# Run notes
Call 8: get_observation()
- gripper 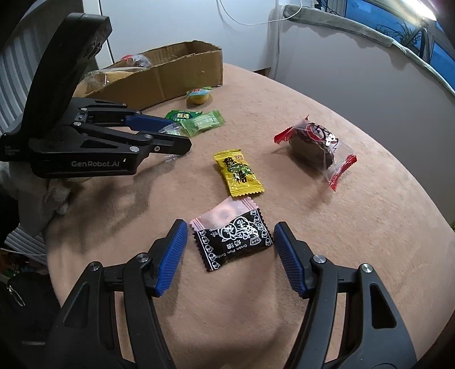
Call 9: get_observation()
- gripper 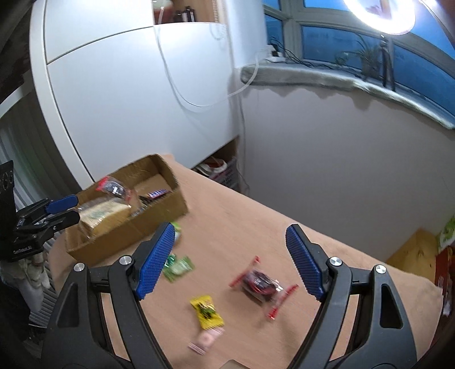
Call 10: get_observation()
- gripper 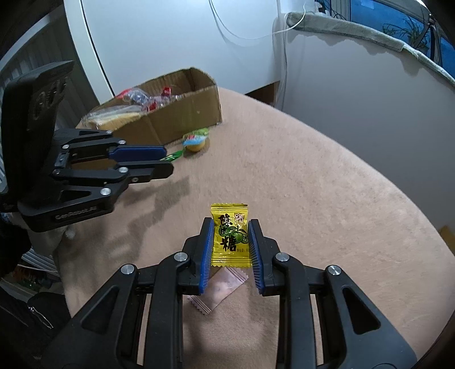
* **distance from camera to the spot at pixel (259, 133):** 0.232 m
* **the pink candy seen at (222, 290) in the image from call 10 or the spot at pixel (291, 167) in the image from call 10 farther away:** The spot at pixel (291, 167) in the image from call 10
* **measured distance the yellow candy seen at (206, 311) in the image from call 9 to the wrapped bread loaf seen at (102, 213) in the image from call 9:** 0.235 m
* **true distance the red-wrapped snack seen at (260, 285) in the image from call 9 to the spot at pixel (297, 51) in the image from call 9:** 1.383 m
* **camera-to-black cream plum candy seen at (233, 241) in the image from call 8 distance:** 0.111 m
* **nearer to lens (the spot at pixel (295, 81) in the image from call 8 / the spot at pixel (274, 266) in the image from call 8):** The spot at pixel (274, 266) in the image from call 8
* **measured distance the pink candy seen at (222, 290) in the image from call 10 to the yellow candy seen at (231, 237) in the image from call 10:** 0.047 m
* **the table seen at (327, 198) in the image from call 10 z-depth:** 0.158 m
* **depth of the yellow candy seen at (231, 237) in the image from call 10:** 0.117 m
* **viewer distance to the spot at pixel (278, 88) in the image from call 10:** 0.692 m
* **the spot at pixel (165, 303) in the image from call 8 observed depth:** 0.091 m
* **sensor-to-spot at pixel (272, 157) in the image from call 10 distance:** 0.202 m
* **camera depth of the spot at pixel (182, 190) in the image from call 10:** 0.189 m
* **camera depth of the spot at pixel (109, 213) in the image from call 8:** 0.129 m
